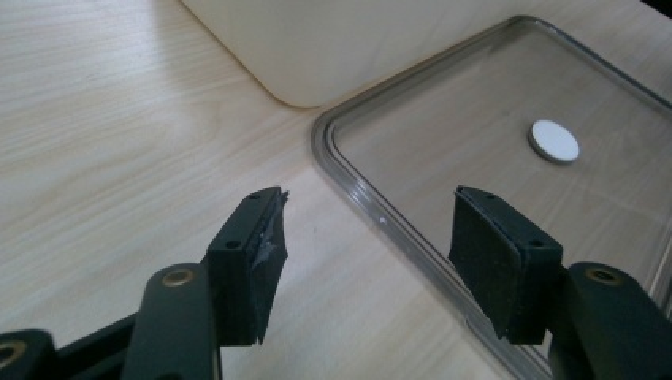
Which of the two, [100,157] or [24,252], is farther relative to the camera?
[100,157]

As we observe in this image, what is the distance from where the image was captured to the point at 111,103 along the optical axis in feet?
0.589

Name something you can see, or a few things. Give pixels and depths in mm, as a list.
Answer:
- disc (553, 141): 237 mm

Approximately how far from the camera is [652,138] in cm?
27.9

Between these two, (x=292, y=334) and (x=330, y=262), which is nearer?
(x=292, y=334)

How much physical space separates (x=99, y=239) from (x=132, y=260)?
0.056 feet

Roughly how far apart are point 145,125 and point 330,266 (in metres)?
0.120

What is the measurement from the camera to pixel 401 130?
21.7 centimetres

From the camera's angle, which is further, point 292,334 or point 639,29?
point 639,29

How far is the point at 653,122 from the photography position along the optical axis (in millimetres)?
292

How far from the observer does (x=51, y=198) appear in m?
0.148

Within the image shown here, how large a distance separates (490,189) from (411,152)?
53mm

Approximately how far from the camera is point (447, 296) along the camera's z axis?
0.165 meters

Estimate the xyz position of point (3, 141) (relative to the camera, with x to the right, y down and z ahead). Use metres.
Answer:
(-0.152, -0.022, 0.157)

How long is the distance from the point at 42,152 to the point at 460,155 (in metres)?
0.223

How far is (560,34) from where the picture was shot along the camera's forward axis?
0.342 metres

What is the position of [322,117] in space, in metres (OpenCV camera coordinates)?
(-0.008, -0.043, 0.206)

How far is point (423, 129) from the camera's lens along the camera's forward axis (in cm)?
22.3
